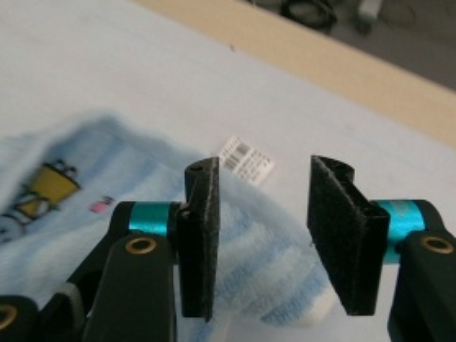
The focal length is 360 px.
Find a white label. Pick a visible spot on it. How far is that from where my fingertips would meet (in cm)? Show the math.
Where the fingertips would meet: pixel (256, 195), depth ≈ 11.2 cm
White label: pixel (247, 161), depth ≈ 18.1 cm
Forward = object depth - fingertip depth = 18.1 - 11.2 = 6.9 cm
Right of the fingertips ≈ 0.1 cm
Down from the fingertips ≈ -1.3 cm
Straight-line distance = √(forward² + right² + down²) = √(6.9² + 0.1² + (-1.3)²) = 7.0 cm
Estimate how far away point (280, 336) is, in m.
0.138
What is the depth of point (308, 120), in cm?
19.9
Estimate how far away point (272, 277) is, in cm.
15.0
